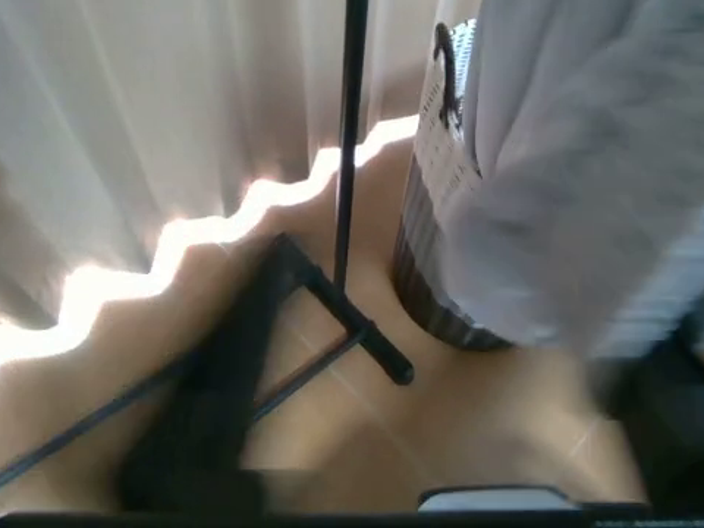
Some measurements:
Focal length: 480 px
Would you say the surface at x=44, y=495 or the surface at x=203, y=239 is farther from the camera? the surface at x=203, y=239
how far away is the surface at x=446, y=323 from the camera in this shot 87.8 cm
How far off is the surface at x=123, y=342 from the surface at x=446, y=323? 58.6 cm
